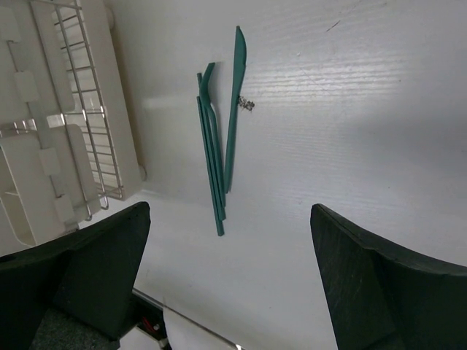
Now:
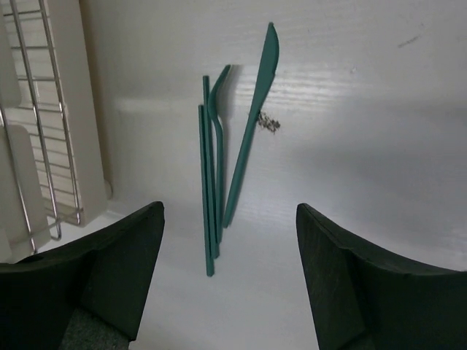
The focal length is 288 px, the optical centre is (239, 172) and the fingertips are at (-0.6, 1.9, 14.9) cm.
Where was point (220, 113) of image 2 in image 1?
[212, 100]
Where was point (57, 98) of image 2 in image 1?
[99, 103]
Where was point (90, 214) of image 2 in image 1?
[128, 191]
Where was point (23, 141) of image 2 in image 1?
[78, 136]
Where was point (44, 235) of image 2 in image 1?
[96, 204]
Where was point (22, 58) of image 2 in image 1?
[73, 77]
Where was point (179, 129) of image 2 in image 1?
[186, 117]
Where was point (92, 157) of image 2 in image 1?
[127, 148]
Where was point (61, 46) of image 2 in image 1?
[99, 65]
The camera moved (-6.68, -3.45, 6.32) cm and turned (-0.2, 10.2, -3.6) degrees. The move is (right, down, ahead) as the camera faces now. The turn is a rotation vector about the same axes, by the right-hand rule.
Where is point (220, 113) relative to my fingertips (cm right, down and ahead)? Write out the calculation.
Same point in image 1: (212, 100)
Lens distortion: small
Without the rotation = (212, 100) rotated by (0.2, -10.2, 3.6) degrees = (164, 93)
Parallax in x = 164 - 220 = -56 px
Pixels from centre = 164 - 239 = -75 px
Depth = (focal length × move right - pixels from centre × move ahead) / parallax = (288 × (-6.68) - (-75) × 6.32) / (-56) = (-1923.84 - (-474)) / (-56) = -1449.84 / (-56) = 25.9 cm
Right of the camera = (x - centre x) × depth / focal length = (220 - 239) × 25.9 / 288 = -1.7 cm
Down from the camera = (y - centre y) × depth / focal length = (113 - 172) × 25.9 / 288 = -5.3 cm
Offset = (right, down, depth) - fingertips = (-1.7, -5.3, 25.9) - (-0.6, 1.9, 14.9) = (-1.1, -7.2, 11.0) cm
If I closed now, would that point be between the fingertips? no
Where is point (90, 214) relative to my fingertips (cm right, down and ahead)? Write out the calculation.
Same point in image 1: (128, 191)
Lens distortion: small
Without the rotation = (128, 191) rotated by (0.2, -10.2, 3.6) degrees = (63, 182)
Parallax in y = 182 - 214 = -32 px
Pixels from centre = 182 - 172 = 10 px
Depth = (focal length × move down - pixels from centre × move ahead) / parallax = (288 × (-3.45) - 10 × 6.32) / (-32) = (-993.6 - 63.2) / (-32) = -1056.8 / (-32) = 33.0 cm
Right of the camera ≈ -17.3 cm
Down from the camera ≈ 4.8 cm
Offset = (right, down, depth) - fingertips = (-17.3, 4.8, 33.0) - (-0.6, 1.9, 14.9) = (-16.7, 2.9, 18.1) cm
If I closed now, would that point be between the fingertips? no
